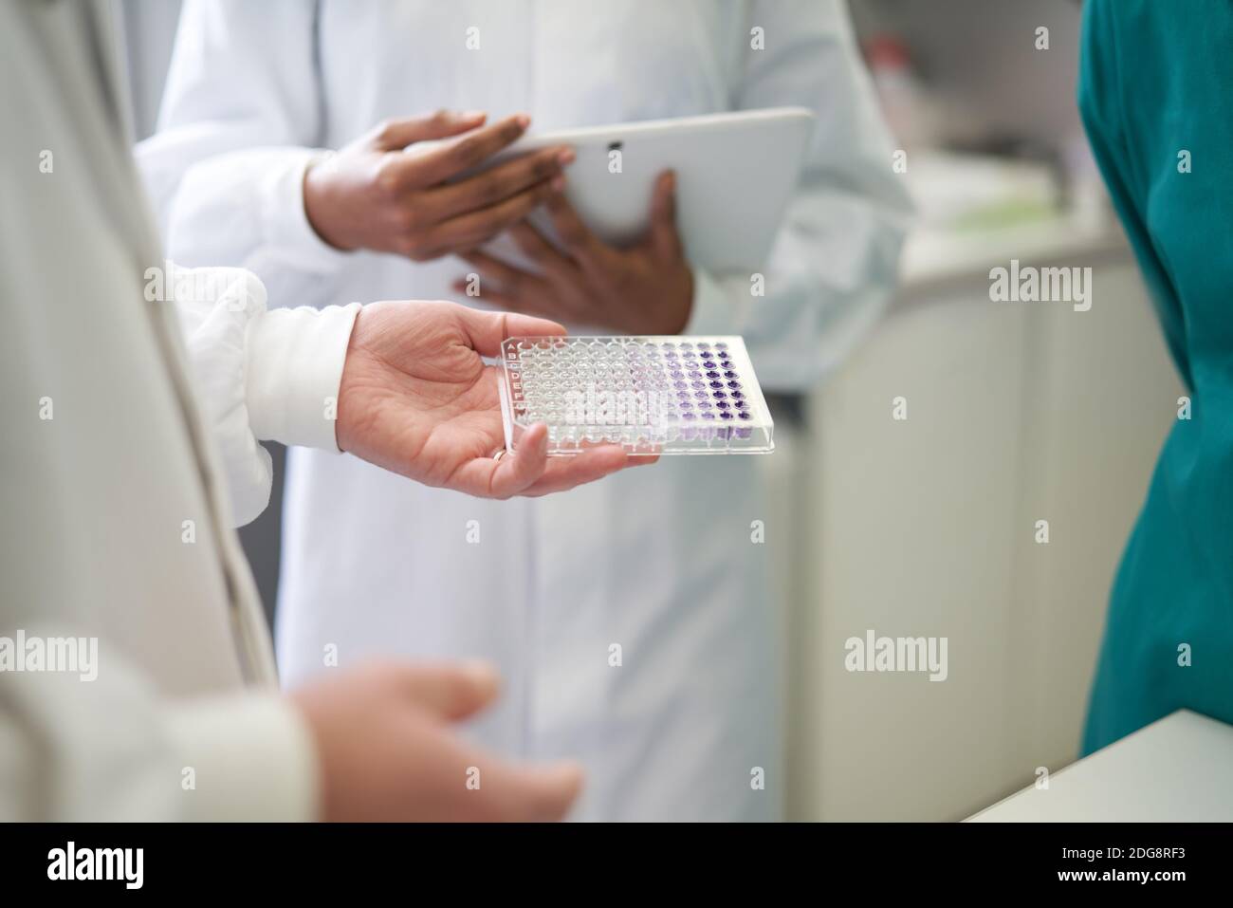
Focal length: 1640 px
> Tell me how far it is between the clear plastic well plate at (636,395) and the digital tablet at (707,179). Measure in cm. Leave out the unit.
24.0
> So how far is point (53,620) from point (518,342) in cm? Leave out the unit.
31.3
> Which is further into the scene, the digital tablet at (707,179) or point (144,399)?
digital tablet at (707,179)
> How far is point (809,202) to point (144,399) in cm? Leave out the unit.
65.4
> Tell me which of the clear plastic well plate at (636,395) and point (809,202) is more distant from the lens.
point (809,202)
